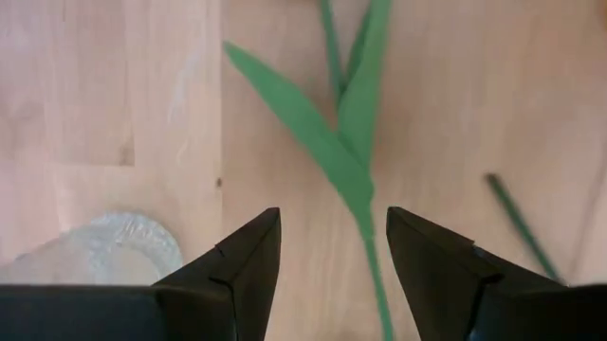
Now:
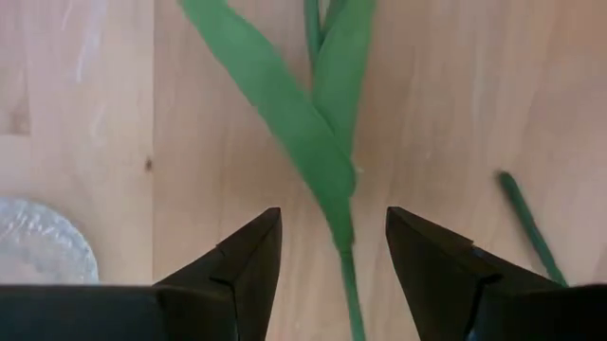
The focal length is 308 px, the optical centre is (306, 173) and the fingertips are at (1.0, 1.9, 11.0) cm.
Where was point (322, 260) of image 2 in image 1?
[352, 248]
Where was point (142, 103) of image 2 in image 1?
[213, 139]
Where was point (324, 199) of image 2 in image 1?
[351, 203]
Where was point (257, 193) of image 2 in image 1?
[301, 201]
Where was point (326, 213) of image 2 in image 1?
[353, 212]
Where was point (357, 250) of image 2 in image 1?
[378, 240]
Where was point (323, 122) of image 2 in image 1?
[344, 149]
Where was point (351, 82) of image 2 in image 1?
[366, 115]
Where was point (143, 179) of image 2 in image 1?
[215, 193]
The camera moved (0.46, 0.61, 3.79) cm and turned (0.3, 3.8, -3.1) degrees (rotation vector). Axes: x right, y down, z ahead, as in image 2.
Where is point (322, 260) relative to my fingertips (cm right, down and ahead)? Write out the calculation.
In image 1: (352, 248)
Lens distortion: small
With the camera's turn undone = (352, 248) rotated by (-0.3, -3.8, 3.1) degrees = (327, 251)
Disparity in y = 251 - 260 = -9 px, too small to triangulate
Depth by eye ~ 12.5 cm
Right of the camera = (x - centre x) * depth / focal length = (322 - 306) * 12.5 / 308 = 0.6 cm
Down from the camera = (y - centre y) * depth / focal length = (260 - 173) * 12.5 / 308 = 3.5 cm
From the fingertips = (right, down, depth) - fingertips = (0.6, 3.5, 12.5) - (1.0, 1.9, 11.0) = (-0.4, 1.6, 1.5) cm
If I closed now, would that point be between the fingertips? no
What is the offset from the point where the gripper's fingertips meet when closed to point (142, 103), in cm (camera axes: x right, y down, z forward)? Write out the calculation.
In image 1: (213, 139)
Lens distortion: small
With the camera's turn undone = (213, 139) rotated by (-0.3, -3.8, 3.1) degrees = (192, 134)
Disparity in x = 192 - 142 = 50 px
Pixels from centre = 192 - 306 = -114 px
Depth = (focal length * move right - pixels from centre * move ahead) / disparity = (308 * 0.46 - (-114) * 3.79) / 50 = (141.68 - (-432.06)) / 50 = 573.74 / 50 = 11.5 cm
Right of the camera = (x - centre x) * depth / focal length = (142 - 306) * 11.5 / 308 = -6.1 cm
Down from the camera = (y - centre y) * depth / focal length = (103 - 173) * 11.5 / 308 = -2.6 cm
From the fingertips = (right, down, depth) - fingertips = (-6.1, -2.6, 11.5) - (1.0, 1.9, 11.0) = (-7.1, -4.5, 0.5) cm
If I closed now, would that point be between the fingertips? no
